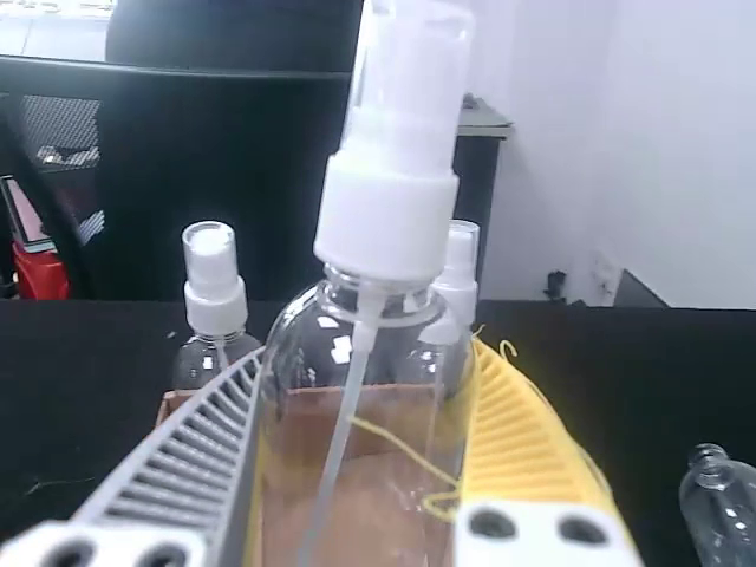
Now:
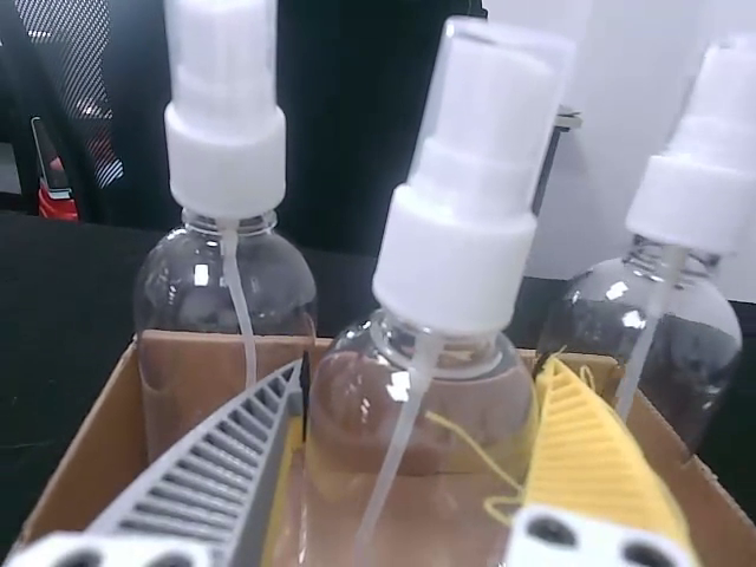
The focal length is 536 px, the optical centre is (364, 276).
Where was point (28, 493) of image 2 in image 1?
hidden
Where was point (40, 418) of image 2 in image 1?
[97, 469]
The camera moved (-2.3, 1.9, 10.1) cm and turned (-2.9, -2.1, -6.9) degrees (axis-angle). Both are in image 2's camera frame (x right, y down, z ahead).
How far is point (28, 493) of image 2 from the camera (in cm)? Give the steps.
Same point in image 1: hidden, so can't triangulate
Depth ≈ 18.2 cm
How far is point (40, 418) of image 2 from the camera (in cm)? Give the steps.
Same point in image 1: (97, 469)
Lens distortion: small
Without the rotation = (97, 469) rotated by (2.9, 2.1, 6.9) degrees = (106, 405)
Parallax in x = 106 − 40 = 66 px
Pixels from centre = 106 − 364 = -258 px
Depth = (focal length × move right − pixels from centre × move ahead) ÷ parallax = (536 × (-2.3) − (-258) × 10.1) ÷ 66 = (-1232.8 − (-2605.8)) ÷ 66 = 1373 ÷ 66 = 20.8 cm
